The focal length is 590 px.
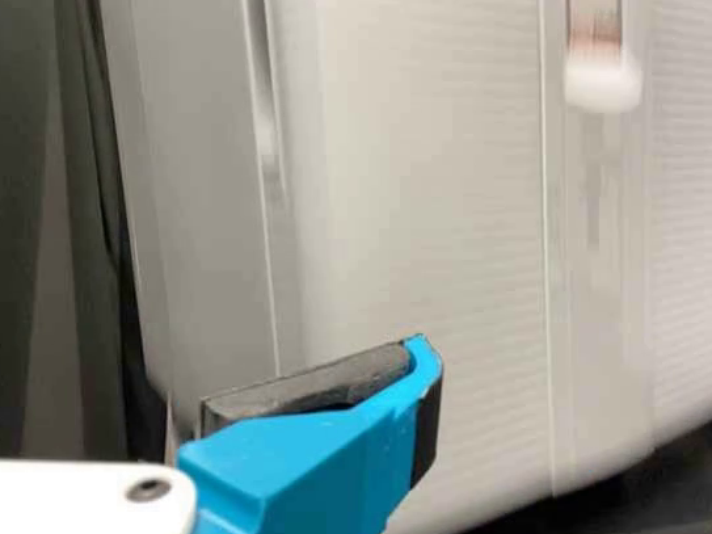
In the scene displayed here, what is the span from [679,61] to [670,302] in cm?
12.3

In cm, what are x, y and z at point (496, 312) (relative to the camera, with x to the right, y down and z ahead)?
(6.3, 2.1, 26.5)

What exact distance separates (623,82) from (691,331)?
0.15 meters

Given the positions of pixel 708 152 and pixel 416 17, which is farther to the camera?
pixel 708 152

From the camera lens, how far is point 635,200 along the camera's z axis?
0.29 meters

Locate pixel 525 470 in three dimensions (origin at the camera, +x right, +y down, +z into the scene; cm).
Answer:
(8.3, 9.9, 29.0)

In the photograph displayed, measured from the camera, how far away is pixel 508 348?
0.27 m

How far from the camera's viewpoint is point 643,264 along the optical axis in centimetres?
30.4

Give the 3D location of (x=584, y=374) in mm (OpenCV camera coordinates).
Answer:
(114, 54, 298)

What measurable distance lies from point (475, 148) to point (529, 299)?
7.6cm

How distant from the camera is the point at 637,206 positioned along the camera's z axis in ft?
0.97

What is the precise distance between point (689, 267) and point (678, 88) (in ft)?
0.31

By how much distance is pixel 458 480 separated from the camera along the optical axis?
268mm

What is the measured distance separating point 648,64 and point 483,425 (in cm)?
18.7

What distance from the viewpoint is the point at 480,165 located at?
0.25 m

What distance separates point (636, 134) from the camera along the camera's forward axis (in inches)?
11.31

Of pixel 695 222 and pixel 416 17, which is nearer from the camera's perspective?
pixel 416 17

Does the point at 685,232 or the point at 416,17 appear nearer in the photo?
the point at 416,17

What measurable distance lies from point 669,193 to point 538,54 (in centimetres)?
11.2

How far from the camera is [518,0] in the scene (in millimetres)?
242

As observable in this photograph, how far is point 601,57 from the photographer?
0.27 metres
